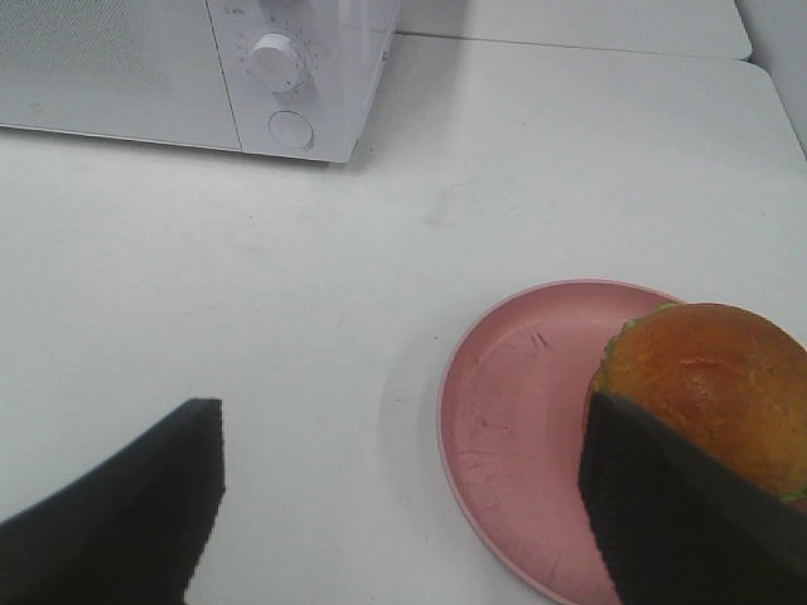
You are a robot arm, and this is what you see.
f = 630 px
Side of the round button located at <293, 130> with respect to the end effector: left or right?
The answer is left.
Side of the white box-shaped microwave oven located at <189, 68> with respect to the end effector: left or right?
The answer is left.
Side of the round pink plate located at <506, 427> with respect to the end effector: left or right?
The answer is right.
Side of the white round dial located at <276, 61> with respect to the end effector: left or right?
The answer is left.
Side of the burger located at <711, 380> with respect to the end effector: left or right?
The answer is right.
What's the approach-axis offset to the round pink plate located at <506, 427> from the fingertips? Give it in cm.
22.1 cm more.
